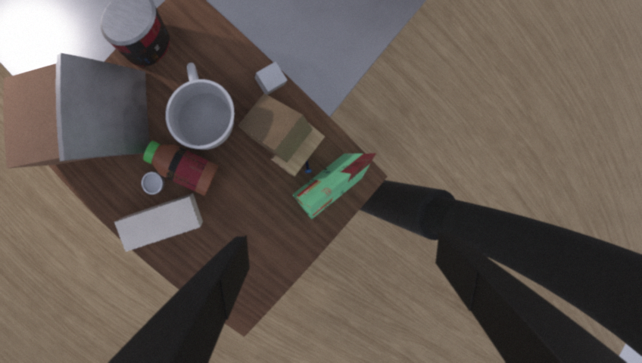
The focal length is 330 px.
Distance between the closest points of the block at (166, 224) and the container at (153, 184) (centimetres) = 1.7 cm
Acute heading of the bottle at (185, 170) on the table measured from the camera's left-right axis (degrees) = 26°
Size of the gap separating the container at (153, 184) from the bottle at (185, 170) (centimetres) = 0.4 cm
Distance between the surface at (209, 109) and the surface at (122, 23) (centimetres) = 17.7 cm
